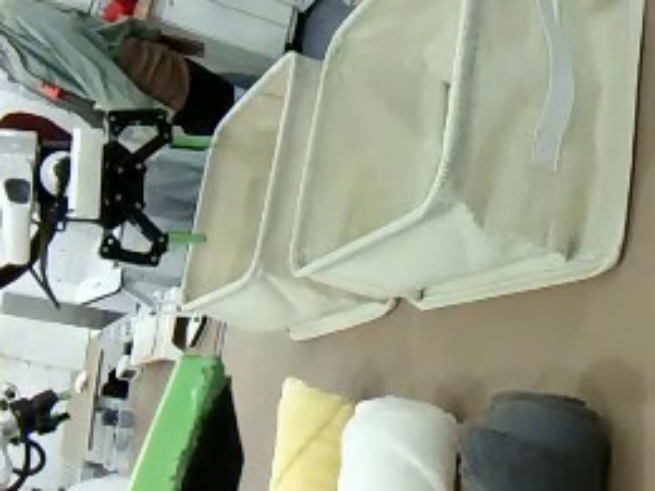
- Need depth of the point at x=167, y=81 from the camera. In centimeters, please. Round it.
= 299
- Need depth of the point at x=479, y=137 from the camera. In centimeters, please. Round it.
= 50
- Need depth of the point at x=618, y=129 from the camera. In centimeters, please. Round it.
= 54
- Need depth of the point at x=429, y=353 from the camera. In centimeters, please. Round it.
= 74
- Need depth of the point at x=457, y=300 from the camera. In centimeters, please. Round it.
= 70
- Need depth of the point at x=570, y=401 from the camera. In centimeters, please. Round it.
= 49
